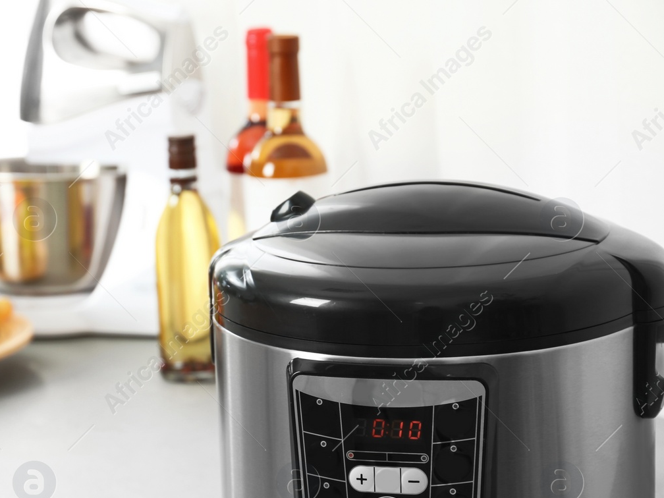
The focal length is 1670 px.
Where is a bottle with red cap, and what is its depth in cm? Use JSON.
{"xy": [251, 124], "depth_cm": 153.9}
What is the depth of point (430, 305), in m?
1.016
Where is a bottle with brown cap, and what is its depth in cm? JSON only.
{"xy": [184, 270], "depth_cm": 154.4}
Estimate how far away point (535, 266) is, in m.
1.029
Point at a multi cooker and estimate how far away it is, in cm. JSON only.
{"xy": [442, 418], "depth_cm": 103.3}
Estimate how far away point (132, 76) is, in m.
1.666
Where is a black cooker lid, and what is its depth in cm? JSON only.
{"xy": [439, 273], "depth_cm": 102.7}
